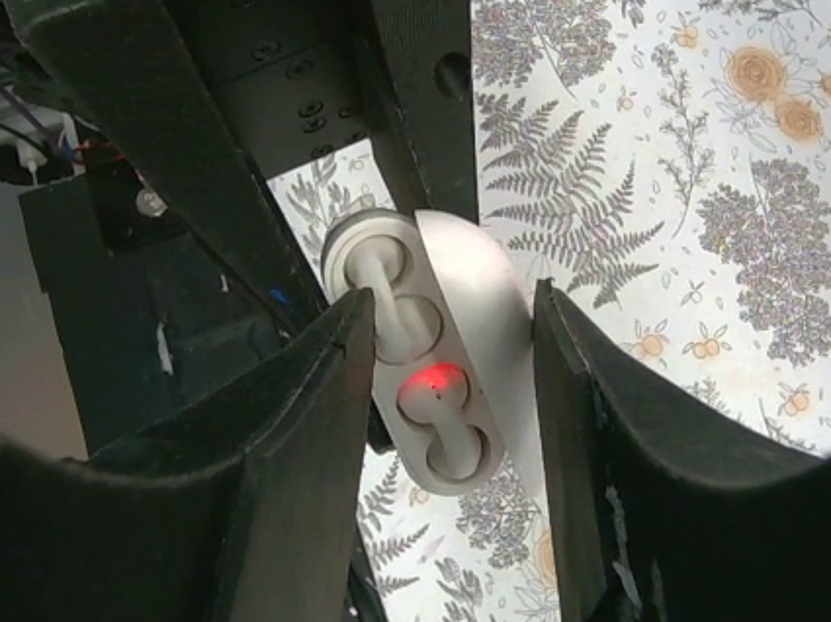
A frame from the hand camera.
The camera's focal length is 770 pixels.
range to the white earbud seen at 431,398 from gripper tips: 25 millimetres
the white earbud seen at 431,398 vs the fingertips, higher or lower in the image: lower
